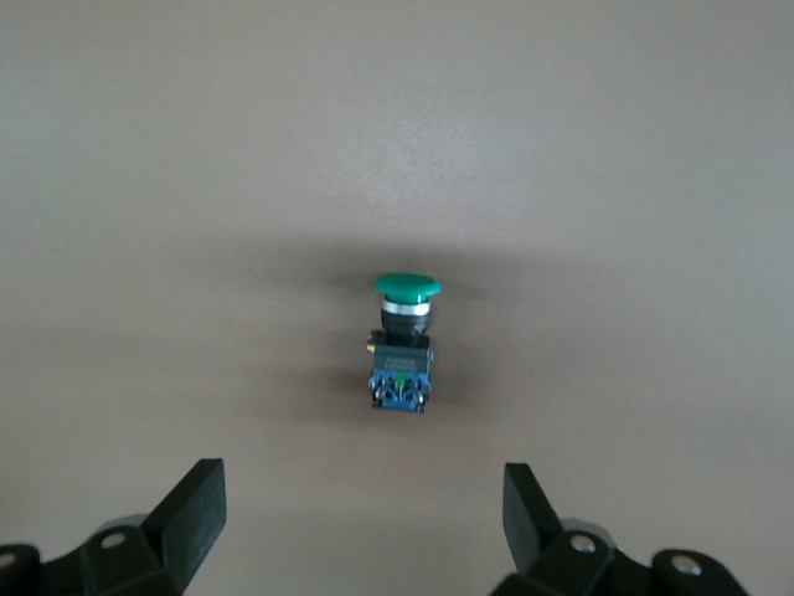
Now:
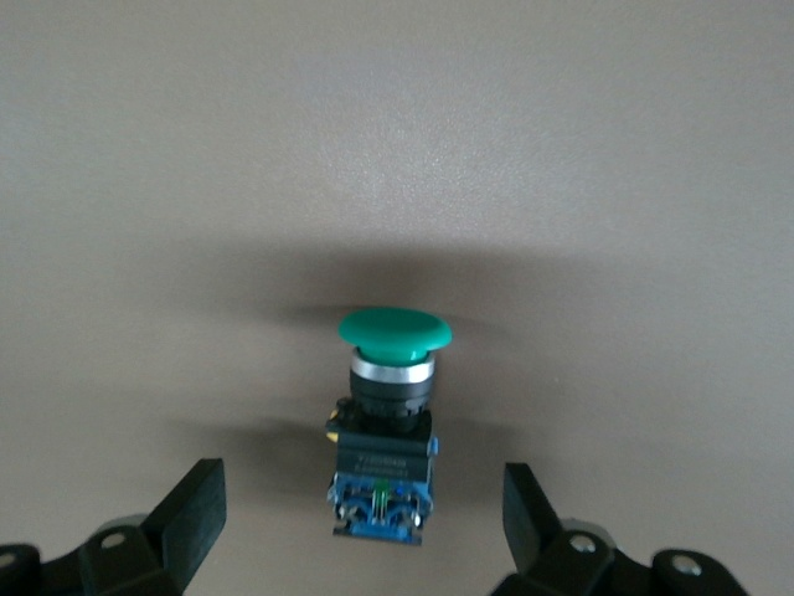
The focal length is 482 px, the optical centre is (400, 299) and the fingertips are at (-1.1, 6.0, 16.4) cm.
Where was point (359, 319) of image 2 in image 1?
[387, 279]
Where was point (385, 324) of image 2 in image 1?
[402, 281]
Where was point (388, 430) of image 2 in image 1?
[404, 343]
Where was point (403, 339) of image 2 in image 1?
[413, 289]
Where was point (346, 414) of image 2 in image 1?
[378, 336]
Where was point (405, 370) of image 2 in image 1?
[414, 307]
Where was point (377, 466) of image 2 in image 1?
[397, 364]
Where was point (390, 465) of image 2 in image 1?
[405, 363]
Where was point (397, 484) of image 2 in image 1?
[409, 375]
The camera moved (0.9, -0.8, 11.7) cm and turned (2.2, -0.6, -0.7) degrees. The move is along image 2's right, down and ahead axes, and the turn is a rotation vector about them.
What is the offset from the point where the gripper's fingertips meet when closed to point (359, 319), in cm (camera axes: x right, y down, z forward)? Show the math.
Match in image 1: (387, 279)
Lens distortion: small
With the camera's turn undone = (387, 279) rotated by (-2.2, 0.6, 0.7) degrees = (392, 297)
Parallax in x = 392 - 359 = 33 px
Pixels from centre = 392 - 400 = -8 px
Depth = (focal length · move right - pixels from centre · move ahead) / parallax = (482 · 0.9 - (-8) · 11.7) / 33 = (433.8 - (-93.6)) / 33 = 527.4 / 33 = 16.0 cm
Right of the camera = (x - centre x) · depth / focal length = (359 - 400) · 16.0 / 482 = -1.4 cm
Down from the camera = (y - centre y) · depth / focal length = (319 - 299) · 16.0 / 482 = 0.7 cm
Offset = (right, down, depth) - fingertips = (-1.4, 0.7, 16.0) - (-1.1, 6.0, 16.4) = (-0.3, -5.3, -0.4) cm
Between the fingers? no
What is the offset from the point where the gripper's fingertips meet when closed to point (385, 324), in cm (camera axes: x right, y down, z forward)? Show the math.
Match in image 1: (402, 281)
Lens distortion: small
With the camera's turn undone = (402, 281) rotated by (-2.2, 0.6, 0.7) degrees = (407, 300)
Parallax in y = 300 - 324 = -24 px
Pixels from centre = 300 - 299 = 1 px
Depth = (focal length · move down - pixels from centre · move ahead) / parallax = (482 · (-0.8) - 1 · 11.7) / (-24) = (-385.6 - 11.7) / (-24) = -397.3 / (-24) = 16.6 cm
Right of the camera = (x - centre x) · depth / focal length = (385 - 400) · 16.6 / 482 = -0.5 cm
Down from the camera = (y - centre y) · depth / focal length = (324 - 299) · 16.6 / 482 = 0.9 cm
Offset = (right, down, depth) - fingertips = (-0.5, 0.9, 16.6) - (-1.1, 6.0, 16.4) = (0.6, -5.1, 0.2) cm
Between the fingers? no
